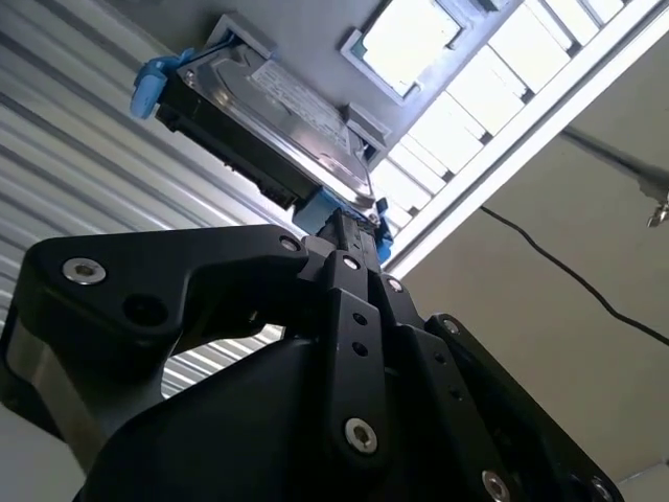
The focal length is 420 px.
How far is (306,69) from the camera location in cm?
28.1

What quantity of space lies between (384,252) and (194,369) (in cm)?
34.3

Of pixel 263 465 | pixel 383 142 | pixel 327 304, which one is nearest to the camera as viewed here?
pixel 263 465

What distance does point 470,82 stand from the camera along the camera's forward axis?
0.29m

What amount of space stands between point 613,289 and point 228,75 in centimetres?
93.8

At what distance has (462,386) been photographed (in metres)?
0.09

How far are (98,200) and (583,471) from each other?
36.5cm

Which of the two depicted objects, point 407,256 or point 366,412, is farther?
point 407,256

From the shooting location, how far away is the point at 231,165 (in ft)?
0.54

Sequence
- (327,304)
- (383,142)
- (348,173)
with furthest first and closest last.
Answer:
(383,142), (348,173), (327,304)

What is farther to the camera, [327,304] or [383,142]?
[383,142]

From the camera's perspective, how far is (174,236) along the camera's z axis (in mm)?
92

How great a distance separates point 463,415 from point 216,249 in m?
0.06

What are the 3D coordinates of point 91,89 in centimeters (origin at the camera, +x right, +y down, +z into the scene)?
(-17.4, -11.5, 29.5)

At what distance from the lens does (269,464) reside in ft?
0.20

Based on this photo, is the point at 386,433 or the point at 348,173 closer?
the point at 386,433

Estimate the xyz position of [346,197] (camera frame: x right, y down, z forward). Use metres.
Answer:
(0.006, -0.021, 0.171)

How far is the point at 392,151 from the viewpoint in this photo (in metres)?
0.32

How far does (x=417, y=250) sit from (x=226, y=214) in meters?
0.17

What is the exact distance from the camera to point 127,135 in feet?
1.02

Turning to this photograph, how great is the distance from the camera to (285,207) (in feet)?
0.57

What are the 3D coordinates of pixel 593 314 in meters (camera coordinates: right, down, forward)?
(0.594, 0.149, 0.935)

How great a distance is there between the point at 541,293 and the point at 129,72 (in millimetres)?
883
